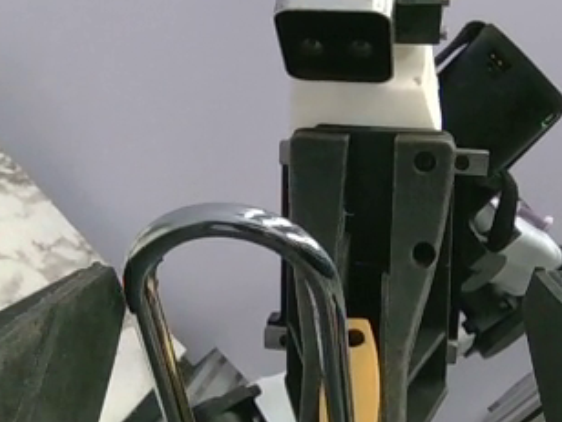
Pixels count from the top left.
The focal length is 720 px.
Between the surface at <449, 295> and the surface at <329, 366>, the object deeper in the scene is the surface at <449, 295>.
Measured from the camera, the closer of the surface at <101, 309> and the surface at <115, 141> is the surface at <101, 309>.
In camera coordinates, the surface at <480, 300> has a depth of 59 cm.
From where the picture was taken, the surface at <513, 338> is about 60 cm away.
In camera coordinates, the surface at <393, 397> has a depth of 22 cm.
